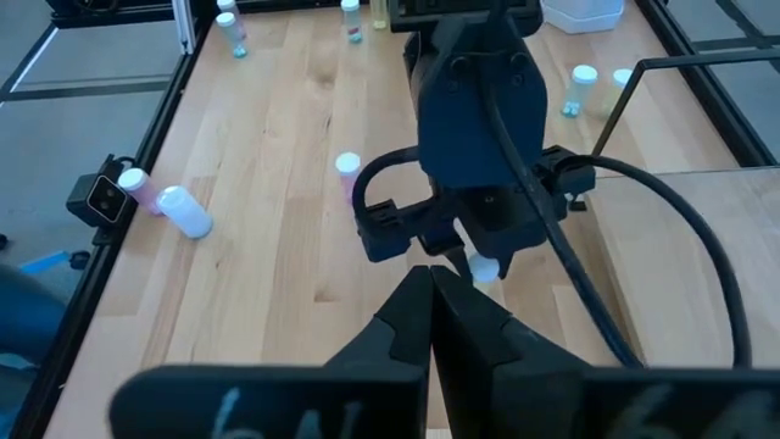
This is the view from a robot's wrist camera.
1. Which direction, right or left as seen by the camera, moves the white-capped bottle near (179, 206) horizontally farther from the small medicine bottle near (583, 73)?
Left.
2. Which direction, left or right, should a viewer glance to move from the white-capped bottle near (179, 206) over to the small medicine bottle near (583, 73) in this picture?
Right.
